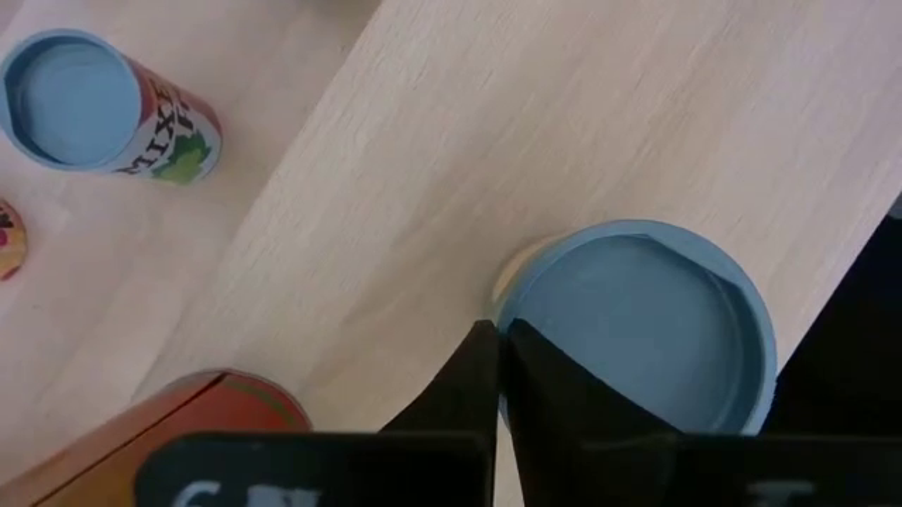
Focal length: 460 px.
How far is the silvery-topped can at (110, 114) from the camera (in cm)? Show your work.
Actual span ≈ 5.7 cm
Edge pixels: (104, 172), (117, 50)
Apparent span = √((117 - 104)² + (172 - 50)²) = 123 px
Distance = focal length × actual span / apparent span = 460 × 5.7 / 123 = 21.3 cm
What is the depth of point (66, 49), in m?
0.212
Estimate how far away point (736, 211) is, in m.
0.170
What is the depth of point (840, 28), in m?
0.167
